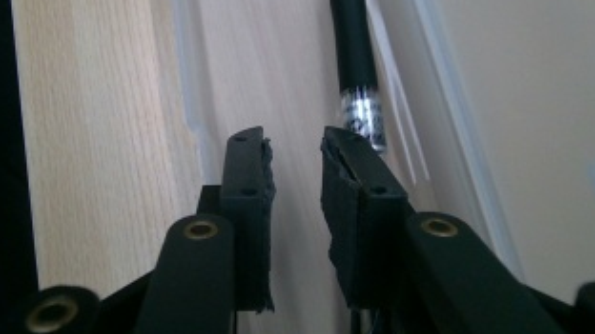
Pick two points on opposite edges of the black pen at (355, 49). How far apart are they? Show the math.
True span ≈ 1.0 cm
Edges: (336, 52), (370, 47)
Span in the image = √((370 - 336)² + (52 - 47)²) = 34 px
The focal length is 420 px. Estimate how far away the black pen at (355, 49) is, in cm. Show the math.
Depth = focal length · true span / span in the image = 420 · 1.0 / 34 = 12.4 cm
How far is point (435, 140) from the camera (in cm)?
13.0
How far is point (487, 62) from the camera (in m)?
0.137
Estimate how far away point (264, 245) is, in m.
0.075
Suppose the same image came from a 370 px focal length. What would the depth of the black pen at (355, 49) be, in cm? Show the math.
Depth = focal length · true span / span in the image = 370 · 1.0 / 34 = 10.9 cm
